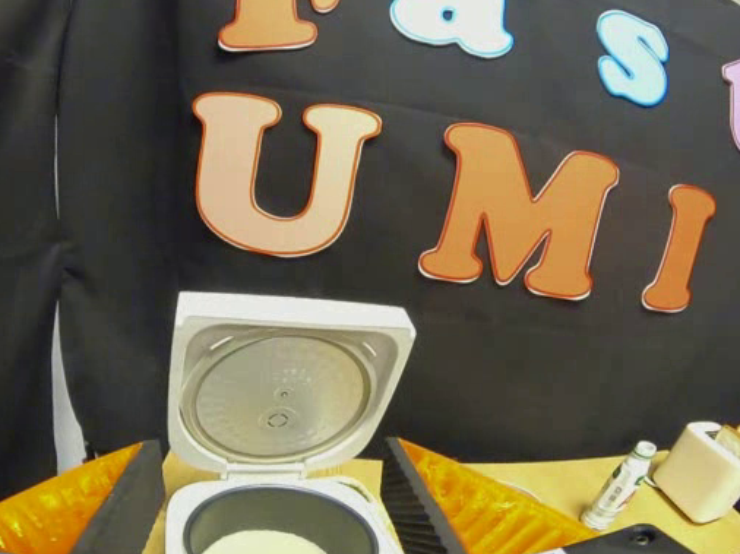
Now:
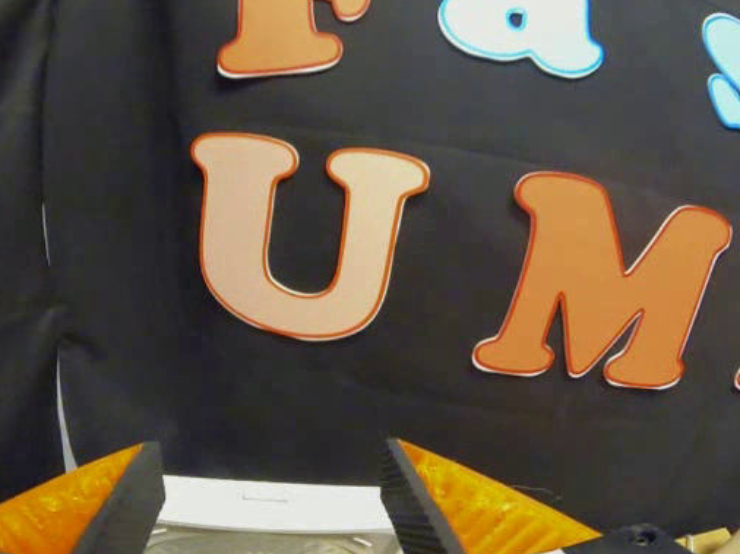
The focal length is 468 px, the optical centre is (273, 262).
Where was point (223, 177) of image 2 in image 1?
[218, 126]
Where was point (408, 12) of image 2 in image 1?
[367, 7]
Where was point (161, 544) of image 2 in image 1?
[224, 355]
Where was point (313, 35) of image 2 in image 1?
[295, 22]
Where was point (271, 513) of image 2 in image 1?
[310, 309]
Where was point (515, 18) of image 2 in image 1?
[447, 13]
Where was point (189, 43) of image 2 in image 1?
[192, 22]
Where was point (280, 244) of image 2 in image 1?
[264, 178]
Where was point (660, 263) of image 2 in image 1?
[560, 194]
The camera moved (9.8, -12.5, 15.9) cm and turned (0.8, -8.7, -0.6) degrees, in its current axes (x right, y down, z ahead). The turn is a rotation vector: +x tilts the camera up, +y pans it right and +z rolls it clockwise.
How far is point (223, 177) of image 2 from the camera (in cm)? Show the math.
Match in image 1: (218, 126)
Lens distortion: too large to triangulate
Depth ≈ 65.2 cm
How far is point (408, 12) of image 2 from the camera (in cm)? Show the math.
Match in image 1: (367, 7)
Lens distortion: too large to triangulate
Depth ≈ 52.3 cm
